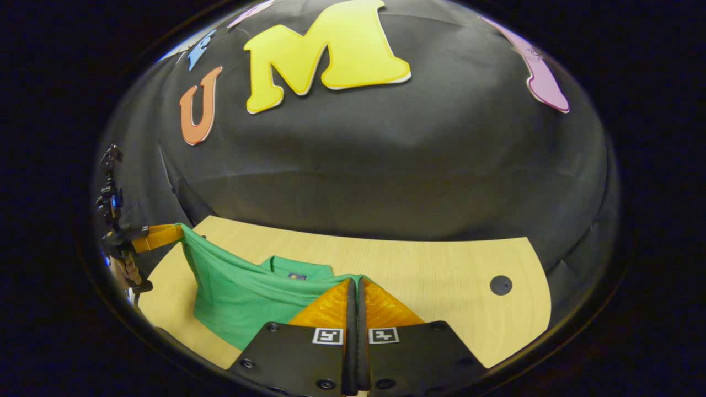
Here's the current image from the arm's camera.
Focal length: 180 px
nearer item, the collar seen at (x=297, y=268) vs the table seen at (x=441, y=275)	table
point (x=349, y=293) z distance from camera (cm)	11
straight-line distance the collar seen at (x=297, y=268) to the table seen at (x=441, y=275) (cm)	28
